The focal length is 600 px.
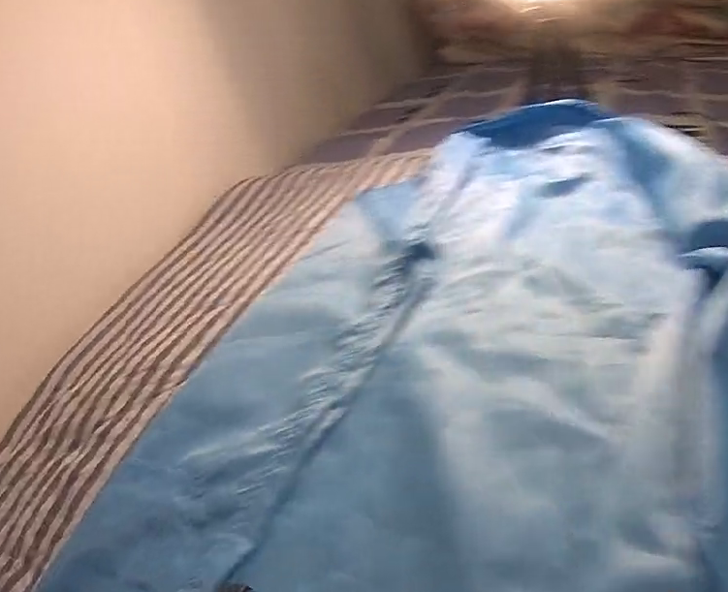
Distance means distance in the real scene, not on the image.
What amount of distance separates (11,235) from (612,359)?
59.3 cm

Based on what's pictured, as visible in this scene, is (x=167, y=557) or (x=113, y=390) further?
(x=113, y=390)

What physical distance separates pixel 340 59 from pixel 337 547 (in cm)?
94.7

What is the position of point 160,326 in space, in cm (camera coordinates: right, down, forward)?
(-20.7, 2.3, 58.6)

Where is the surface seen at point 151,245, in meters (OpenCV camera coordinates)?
(-0.274, -0.074, 0.744)

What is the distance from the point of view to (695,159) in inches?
17.82

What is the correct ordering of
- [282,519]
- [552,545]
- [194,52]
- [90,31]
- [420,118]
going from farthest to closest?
[420,118], [194,52], [90,31], [282,519], [552,545]

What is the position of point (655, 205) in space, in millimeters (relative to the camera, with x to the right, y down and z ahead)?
(251, -89, 482)

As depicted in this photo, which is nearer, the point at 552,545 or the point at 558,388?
the point at 552,545

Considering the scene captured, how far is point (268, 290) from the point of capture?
55.0cm

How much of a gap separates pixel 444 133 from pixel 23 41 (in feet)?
1.968

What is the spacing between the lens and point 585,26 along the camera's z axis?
1.093 m

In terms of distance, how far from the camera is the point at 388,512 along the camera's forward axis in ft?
0.981

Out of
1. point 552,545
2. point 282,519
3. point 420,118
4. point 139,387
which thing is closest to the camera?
point 552,545

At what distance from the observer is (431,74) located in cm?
125.0

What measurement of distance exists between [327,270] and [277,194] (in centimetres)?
29.4

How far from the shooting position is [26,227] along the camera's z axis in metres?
0.588

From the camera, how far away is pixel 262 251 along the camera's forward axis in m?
0.651

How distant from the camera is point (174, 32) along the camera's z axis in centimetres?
73.1

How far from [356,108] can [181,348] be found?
717mm

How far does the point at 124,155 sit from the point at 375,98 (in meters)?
0.599

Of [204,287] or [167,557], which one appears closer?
[167,557]

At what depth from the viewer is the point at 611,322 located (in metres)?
0.376
